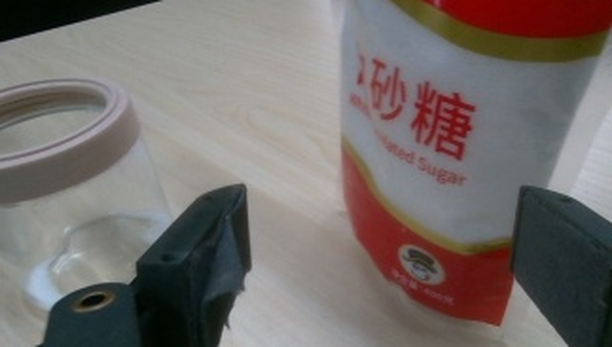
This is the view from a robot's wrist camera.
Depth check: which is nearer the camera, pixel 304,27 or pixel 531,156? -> pixel 531,156
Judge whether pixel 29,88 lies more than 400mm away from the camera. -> no
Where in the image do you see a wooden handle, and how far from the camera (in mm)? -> I can't see the wooden handle here.
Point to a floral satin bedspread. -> This image doesn't seem to have a floral satin bedspread in it.
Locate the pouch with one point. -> 472,126
